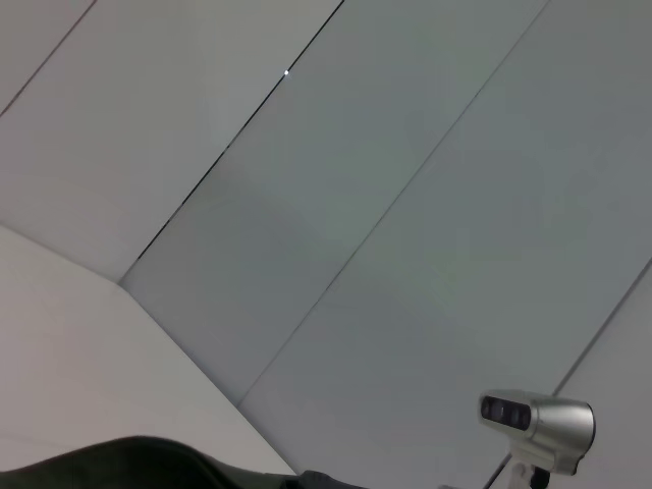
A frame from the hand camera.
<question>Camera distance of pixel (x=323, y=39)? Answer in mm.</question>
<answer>Around 1226 millimeters.</answer>
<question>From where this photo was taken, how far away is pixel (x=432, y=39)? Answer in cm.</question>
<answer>Around 112.6 centimeters.</answer>
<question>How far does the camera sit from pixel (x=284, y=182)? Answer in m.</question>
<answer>Around 1.149 meters.</answer>
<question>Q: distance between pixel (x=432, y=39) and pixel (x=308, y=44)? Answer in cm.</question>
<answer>Around 25.0 centimeters.</answer>
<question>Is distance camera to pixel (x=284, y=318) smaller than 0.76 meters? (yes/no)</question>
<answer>No.</answer>
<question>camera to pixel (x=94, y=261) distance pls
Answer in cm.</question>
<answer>Around 115.4 centimeters.</answer>
